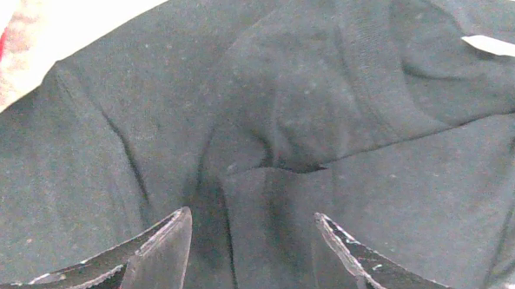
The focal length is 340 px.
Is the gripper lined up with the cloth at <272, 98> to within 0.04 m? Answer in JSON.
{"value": true}

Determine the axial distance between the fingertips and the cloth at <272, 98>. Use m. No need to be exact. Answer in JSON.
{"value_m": 0.07}

